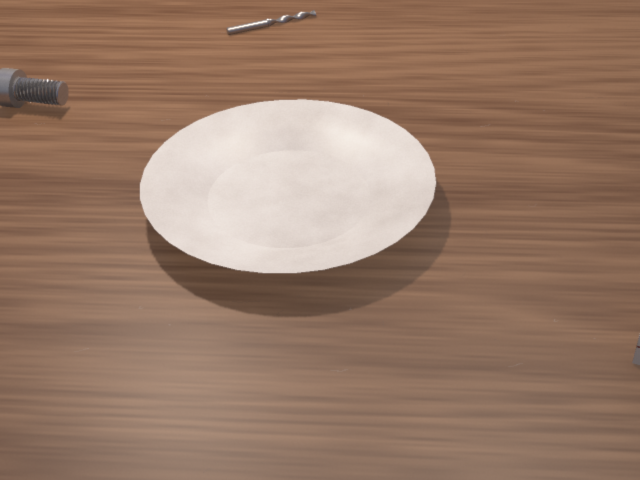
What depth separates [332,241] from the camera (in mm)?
489

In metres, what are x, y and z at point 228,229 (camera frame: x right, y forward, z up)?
(-0.049, 0.501, 0.006)

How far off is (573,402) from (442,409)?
5.7 centimetres

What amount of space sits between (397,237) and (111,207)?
0.166m

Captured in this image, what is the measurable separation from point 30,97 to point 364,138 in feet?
0.715

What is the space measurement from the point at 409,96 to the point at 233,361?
253mm

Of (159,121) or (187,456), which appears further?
(159,121)

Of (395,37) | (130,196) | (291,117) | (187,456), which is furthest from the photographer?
(395,37)

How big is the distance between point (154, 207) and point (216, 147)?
0.070 m

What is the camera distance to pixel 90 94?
0.622 meters

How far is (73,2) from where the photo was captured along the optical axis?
731 millimetres

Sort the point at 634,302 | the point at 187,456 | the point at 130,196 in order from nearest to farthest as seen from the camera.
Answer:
1. the point at 187,456
2. the point at 634,302
3. the point at 130,196

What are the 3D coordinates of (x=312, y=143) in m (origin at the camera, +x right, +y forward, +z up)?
(-0.004, 0.559, 0.057)

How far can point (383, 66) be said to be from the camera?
0.642 m

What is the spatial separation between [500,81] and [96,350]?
330mm

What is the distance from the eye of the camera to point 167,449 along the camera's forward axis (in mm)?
394

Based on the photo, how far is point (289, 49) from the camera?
0.664 metres

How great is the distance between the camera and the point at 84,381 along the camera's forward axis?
42.5 centimetres

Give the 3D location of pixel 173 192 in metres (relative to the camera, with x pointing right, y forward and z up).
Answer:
(-0.080, 0.514, 0.026)

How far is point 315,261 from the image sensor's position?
46.2 centimetres

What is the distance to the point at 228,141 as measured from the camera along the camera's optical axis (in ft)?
1.821

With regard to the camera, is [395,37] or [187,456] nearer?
[187,456]
